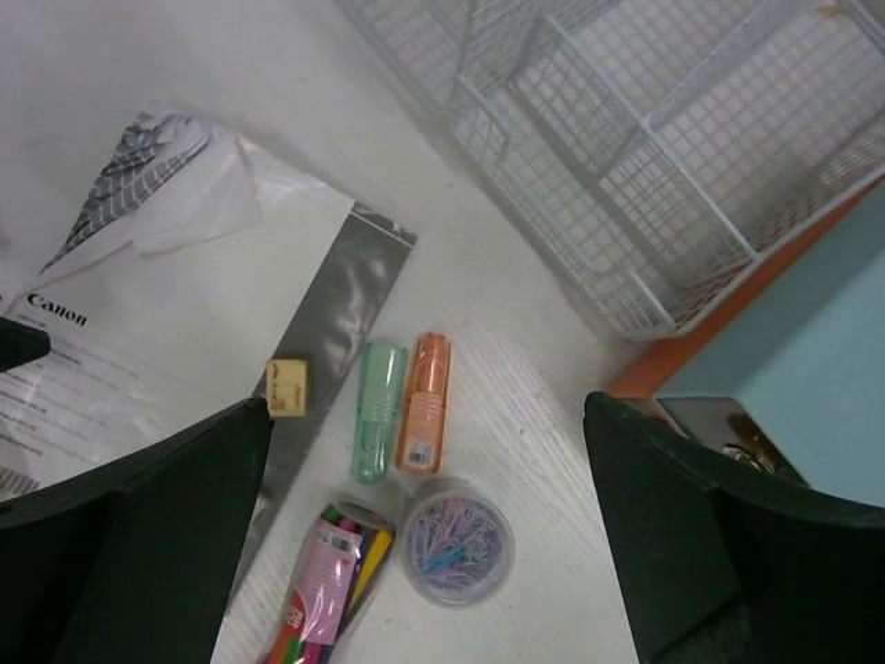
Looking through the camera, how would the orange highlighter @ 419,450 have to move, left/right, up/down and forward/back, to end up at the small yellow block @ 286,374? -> left: 7.6cm / up: 4.6cm / back: 1.0cm
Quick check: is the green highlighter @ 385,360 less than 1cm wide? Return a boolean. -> false
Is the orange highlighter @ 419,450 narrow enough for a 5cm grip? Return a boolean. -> true
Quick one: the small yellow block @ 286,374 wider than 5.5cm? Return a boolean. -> false
